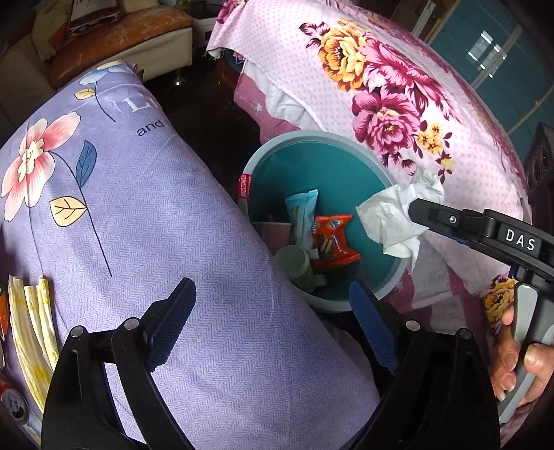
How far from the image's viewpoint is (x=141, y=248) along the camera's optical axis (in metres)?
0.131

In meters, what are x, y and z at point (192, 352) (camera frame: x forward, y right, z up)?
(0.115, -0.052, -0.084)

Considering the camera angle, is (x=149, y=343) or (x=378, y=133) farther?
(x=378, y=133)

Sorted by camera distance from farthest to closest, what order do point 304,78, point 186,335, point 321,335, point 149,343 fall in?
point 304,78, point 321,335, point 186,335, point 149,343

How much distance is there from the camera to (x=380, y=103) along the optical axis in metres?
0.269

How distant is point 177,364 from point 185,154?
0.168m

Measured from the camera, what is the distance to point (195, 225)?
14.5 cm

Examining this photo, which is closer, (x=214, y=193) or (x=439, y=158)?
(x=214, y=193)

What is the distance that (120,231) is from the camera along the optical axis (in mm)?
131

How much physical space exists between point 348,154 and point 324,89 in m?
0.153

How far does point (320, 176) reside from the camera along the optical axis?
35.2 centimetres

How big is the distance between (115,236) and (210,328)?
0.318 feet

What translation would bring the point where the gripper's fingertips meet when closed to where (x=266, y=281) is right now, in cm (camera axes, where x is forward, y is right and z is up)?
(1.3, -0.3, -0.4)

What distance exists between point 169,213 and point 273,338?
4.55 inches

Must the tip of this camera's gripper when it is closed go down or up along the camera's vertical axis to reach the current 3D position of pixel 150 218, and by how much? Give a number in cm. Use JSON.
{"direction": "up", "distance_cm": 3.9}

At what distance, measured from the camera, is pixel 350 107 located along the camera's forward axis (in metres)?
0.314

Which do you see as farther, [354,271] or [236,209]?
[354,271]

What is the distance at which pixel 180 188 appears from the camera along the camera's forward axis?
0.498 feet

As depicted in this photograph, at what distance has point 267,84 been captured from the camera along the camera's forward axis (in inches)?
16.91

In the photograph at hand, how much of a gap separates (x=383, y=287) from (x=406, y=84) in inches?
11.78

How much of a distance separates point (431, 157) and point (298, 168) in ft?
0.736

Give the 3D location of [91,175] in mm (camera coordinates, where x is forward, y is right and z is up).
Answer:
(139, -164, 46)

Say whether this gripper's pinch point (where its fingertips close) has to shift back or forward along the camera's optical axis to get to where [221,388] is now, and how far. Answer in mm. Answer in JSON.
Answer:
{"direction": "back", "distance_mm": 21}

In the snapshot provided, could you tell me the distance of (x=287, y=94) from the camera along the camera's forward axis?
398 millimetres

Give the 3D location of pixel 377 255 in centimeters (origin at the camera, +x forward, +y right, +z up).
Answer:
(29.7, 16.5, -4.7)

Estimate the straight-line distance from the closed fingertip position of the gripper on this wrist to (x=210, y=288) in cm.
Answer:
4.0

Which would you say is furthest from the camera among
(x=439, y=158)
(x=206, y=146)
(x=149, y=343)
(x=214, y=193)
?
(x=206, y=146)
